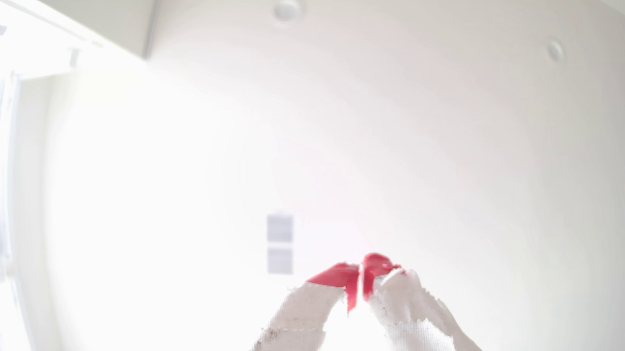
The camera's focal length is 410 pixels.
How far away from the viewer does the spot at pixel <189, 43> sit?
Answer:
Approx. 636 millimetres
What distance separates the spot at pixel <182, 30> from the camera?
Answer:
Approx. 635 millimetres
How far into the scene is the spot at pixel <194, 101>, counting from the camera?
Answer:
Approx. 641 millimetres
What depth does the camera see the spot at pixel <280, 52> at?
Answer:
Approx. 640 millimetres
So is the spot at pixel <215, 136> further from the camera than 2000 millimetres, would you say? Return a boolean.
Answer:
False
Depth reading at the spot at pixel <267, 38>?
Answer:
Approx. 639 millimetres
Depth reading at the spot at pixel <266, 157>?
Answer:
Approx. 646 millimetres
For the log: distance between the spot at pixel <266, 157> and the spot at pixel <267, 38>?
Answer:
Approx. 205 millimetres
